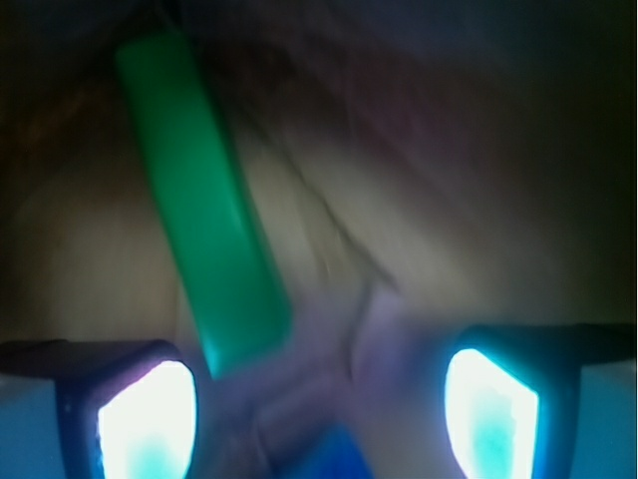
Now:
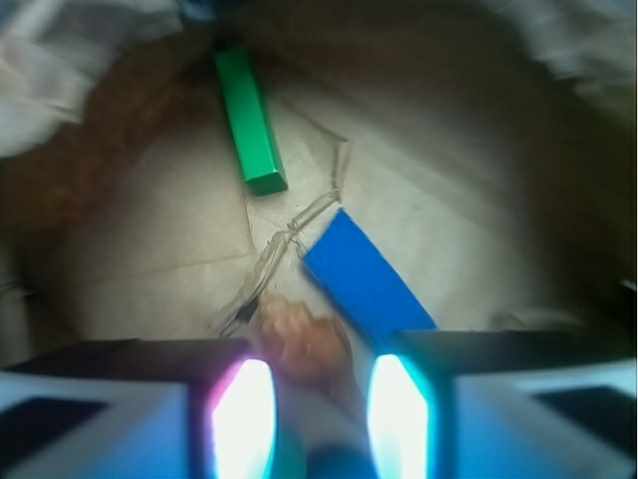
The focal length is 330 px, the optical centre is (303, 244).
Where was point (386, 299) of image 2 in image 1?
out of view
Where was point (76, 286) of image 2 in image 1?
out of view
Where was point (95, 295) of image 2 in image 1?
out of view
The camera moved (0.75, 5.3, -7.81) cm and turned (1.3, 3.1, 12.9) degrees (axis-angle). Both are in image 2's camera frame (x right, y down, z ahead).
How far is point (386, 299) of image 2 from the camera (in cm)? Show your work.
Same point in image 1: out of view, so can't triangulate
Depth by eye ≈ 14.4 cm
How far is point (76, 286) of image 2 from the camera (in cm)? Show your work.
Same point in image 1: out of view, so can't triangulate
Depth by eye ≈ 15.4 cm
